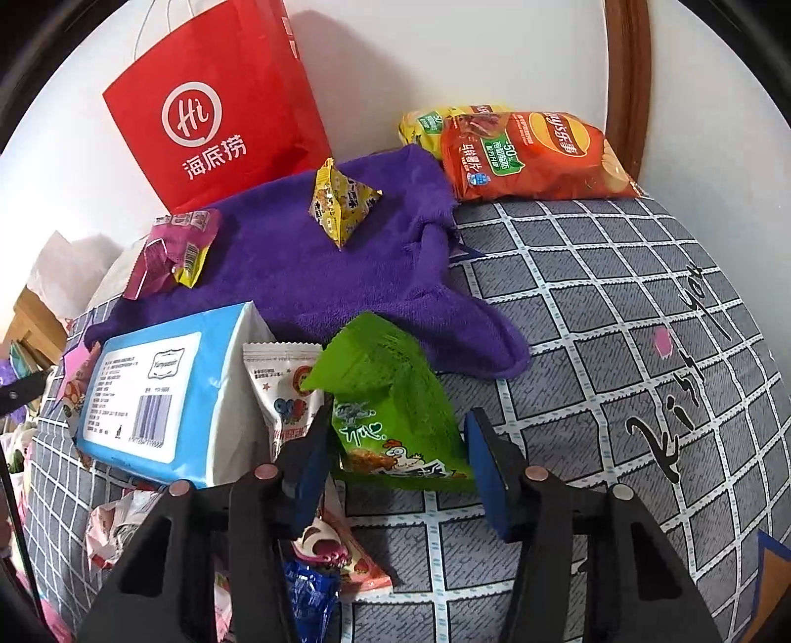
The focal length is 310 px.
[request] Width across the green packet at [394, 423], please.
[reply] 4.1 cm
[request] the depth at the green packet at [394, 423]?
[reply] 9.4 cm
